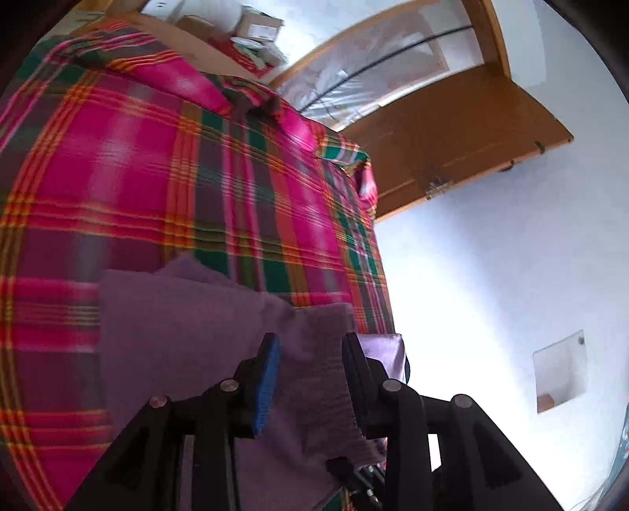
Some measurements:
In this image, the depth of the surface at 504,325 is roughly 1054 millimeters.
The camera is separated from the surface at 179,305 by 134 millimeters.
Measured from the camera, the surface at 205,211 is 201 millimeters away.
